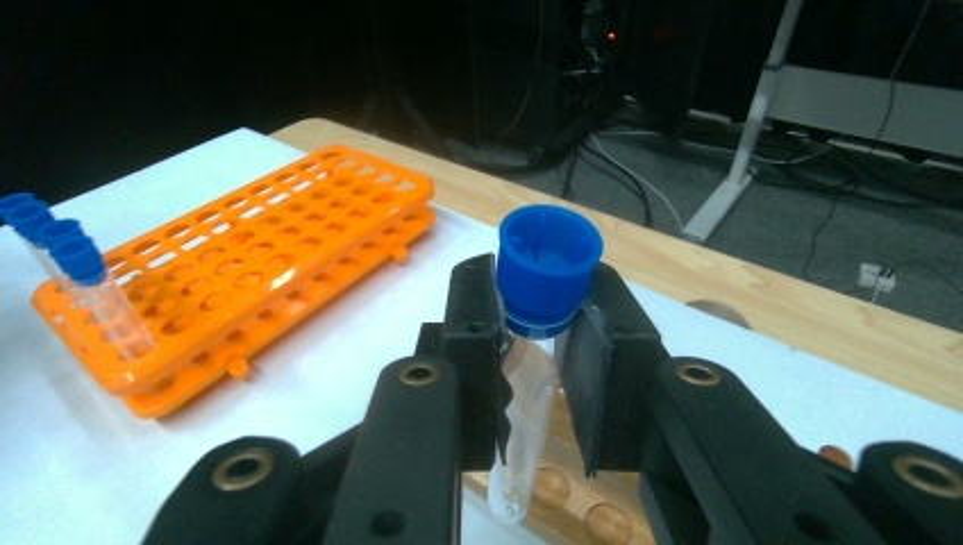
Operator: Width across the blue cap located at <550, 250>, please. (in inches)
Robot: 0.6
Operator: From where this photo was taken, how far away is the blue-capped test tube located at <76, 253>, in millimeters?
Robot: 215
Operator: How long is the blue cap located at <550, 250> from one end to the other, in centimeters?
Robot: 2.3
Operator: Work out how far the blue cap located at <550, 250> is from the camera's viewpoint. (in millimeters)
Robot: 85
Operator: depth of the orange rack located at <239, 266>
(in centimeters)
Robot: 31.2
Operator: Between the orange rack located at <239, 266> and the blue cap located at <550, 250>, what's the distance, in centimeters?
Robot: 28.0
